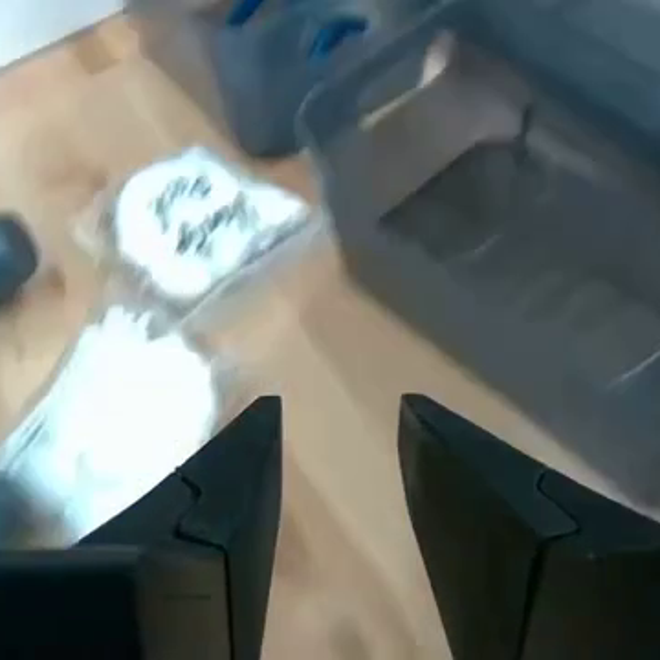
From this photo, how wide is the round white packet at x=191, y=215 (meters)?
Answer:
Just about 0.074 meters.
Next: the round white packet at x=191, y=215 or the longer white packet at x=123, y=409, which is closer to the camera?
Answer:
The longer white packet is closest.
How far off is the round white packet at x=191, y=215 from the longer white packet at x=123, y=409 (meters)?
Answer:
Estimated: 0.098 meters.
